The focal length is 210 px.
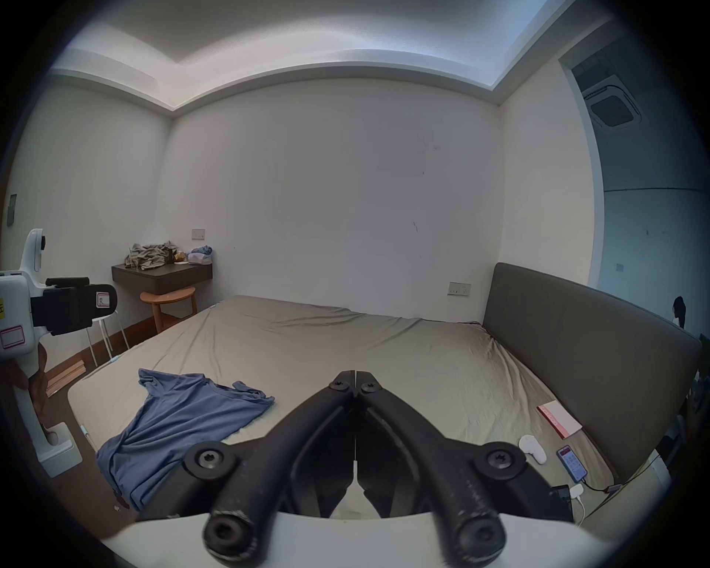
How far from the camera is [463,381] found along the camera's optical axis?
78.3cm

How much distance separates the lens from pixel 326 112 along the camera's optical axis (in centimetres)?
122.6

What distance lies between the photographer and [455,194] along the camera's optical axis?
128.8 centimetres

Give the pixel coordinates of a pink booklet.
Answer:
(559, 417)

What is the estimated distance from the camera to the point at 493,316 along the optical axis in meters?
1.272

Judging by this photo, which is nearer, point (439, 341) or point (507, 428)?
point (507, 428)

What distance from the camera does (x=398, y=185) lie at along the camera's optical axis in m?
1.312

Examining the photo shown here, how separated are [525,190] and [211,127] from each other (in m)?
2.597

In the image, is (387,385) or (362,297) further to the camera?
(362,297)

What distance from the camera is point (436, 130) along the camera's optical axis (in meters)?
1.193

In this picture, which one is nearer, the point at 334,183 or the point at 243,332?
the point at 243,332

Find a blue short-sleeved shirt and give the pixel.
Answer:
(181,419)

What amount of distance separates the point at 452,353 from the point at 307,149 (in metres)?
1.627

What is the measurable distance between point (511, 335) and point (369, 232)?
1.147 meters

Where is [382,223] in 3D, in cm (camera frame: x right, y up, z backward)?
(18.5, 41.1, -137.9)

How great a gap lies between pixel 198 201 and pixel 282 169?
871mm

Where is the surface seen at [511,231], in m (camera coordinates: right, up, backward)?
(1.098, 0.373, -1.179)

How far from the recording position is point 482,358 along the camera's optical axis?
962 mm

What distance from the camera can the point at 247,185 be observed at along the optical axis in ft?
4.555
